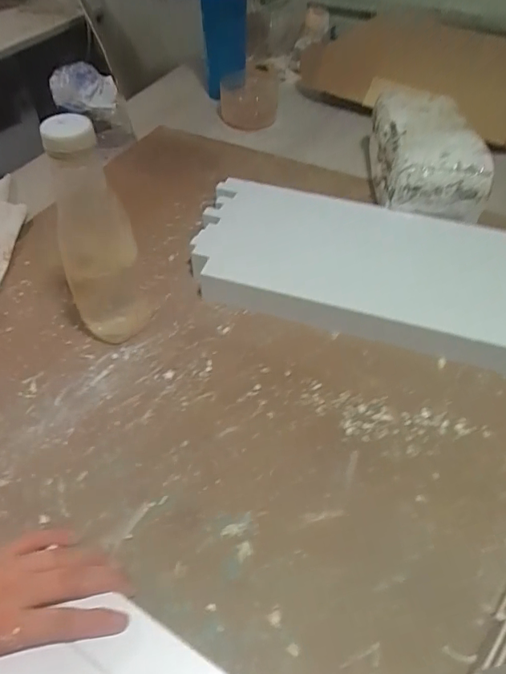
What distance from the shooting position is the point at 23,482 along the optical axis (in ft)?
1.366

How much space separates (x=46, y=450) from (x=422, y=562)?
1.108 feet

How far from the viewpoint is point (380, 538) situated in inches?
15.43

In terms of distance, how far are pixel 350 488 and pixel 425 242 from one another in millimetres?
343

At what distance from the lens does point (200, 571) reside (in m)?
0.373

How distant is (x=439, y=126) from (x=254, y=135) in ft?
1.116

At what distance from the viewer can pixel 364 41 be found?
2.915ft

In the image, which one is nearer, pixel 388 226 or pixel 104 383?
pixel 104 383

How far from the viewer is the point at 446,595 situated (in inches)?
14.42

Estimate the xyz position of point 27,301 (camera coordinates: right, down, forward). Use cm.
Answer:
(-27.1, -4.2, 57.6)

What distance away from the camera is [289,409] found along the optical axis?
47.6 centimetres

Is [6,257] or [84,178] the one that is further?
[6,257]

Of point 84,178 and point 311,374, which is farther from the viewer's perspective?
point 311,374

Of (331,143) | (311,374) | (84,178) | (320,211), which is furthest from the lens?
(331,143)

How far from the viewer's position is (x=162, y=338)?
535 mm

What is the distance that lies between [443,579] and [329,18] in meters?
1.062

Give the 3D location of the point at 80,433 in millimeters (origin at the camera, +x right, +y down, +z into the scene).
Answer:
(-162, 91, 452)

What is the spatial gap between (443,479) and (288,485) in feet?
0.454

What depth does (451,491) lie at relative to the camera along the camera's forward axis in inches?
16.54

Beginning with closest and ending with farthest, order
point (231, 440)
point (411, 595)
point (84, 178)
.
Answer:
point (411, 595) → point (84, 178) → point (231, 440)

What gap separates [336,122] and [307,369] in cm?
54.3

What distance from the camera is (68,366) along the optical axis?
1.654ft

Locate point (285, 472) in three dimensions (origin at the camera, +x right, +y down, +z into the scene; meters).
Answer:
(0.029, 0.121, 0.430)
